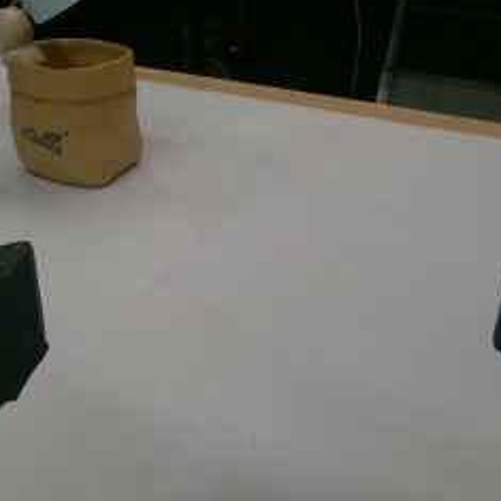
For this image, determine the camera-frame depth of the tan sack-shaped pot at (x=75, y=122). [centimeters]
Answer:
about 27.5 cm
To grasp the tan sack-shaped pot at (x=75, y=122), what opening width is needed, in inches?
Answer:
about 3.0 in
